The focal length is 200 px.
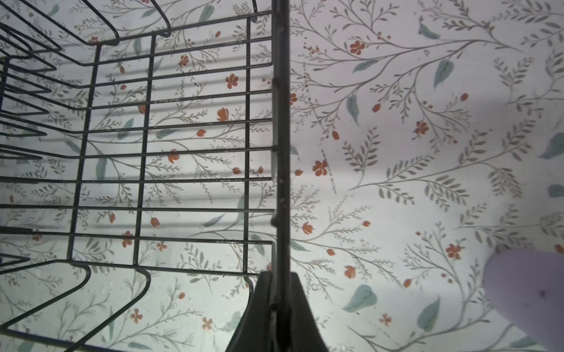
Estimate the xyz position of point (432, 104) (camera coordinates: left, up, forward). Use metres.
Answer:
(-0.156, 0.064, 0.202)

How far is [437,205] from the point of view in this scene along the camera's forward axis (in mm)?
190

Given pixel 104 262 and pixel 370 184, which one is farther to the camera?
pixel 104 262

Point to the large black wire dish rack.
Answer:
(280,122)

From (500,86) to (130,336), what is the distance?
45.9 cm

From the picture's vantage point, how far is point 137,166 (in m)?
0.24

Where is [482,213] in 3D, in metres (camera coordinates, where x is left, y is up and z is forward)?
(-0.191, -0.037, 0.184)

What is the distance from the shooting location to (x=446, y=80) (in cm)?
20.2

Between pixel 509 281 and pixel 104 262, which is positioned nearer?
pixel 509 281

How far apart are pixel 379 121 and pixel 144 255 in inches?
11.61

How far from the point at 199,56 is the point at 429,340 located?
371 millimetres

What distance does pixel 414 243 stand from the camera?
0.621 feet

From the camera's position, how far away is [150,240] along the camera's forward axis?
225 mm

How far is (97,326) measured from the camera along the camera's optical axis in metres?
0.22

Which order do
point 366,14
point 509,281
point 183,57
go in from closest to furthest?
point 509,281, point 366,14, point 183,57

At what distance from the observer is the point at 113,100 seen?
0.835 feet

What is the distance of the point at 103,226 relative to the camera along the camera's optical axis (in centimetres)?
23.6

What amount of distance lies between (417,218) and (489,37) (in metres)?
0.19
